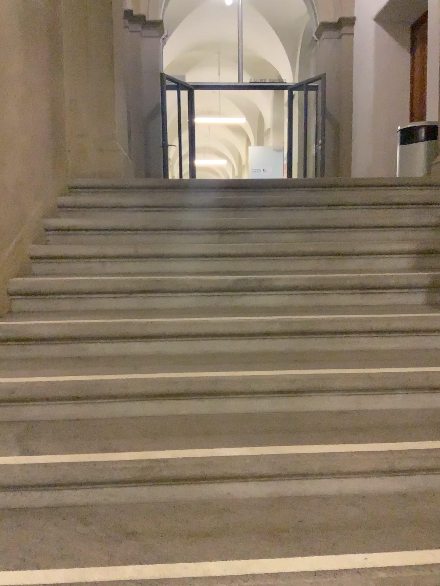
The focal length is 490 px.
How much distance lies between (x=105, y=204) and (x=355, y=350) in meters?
1.89

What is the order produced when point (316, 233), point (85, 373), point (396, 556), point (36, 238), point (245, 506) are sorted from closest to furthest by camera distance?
point (396, 556) → point (245, 506) → point (85, 373) → point (36, 238) → point (316, 233)

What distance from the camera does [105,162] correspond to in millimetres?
3740

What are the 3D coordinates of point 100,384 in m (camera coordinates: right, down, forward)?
(-0.44, 0.36, 1.82)

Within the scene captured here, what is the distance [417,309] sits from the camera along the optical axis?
223cm

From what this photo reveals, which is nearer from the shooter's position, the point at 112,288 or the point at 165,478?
the point at 165,478

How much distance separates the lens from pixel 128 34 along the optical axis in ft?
12.8

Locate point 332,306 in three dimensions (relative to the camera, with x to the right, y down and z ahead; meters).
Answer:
(0.53, 0.10, 2.30)

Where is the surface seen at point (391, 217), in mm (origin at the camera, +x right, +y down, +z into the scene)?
(1080, -432, 3055)

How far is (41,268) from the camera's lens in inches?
98.3

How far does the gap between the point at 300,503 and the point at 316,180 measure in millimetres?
2528

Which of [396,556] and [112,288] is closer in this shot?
[396,556]

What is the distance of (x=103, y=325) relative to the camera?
214 centimetres

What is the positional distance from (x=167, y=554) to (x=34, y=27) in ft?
9.03

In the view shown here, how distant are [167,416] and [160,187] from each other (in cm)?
202

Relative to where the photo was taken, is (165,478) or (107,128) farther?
(107,128)

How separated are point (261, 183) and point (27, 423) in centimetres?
234

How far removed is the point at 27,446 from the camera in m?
1.58

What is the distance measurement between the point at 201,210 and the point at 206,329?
121cm

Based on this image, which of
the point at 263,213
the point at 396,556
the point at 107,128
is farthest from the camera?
the point at 107,128

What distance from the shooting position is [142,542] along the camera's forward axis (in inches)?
51.7

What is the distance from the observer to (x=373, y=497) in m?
1.50

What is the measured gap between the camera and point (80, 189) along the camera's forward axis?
3301 mm
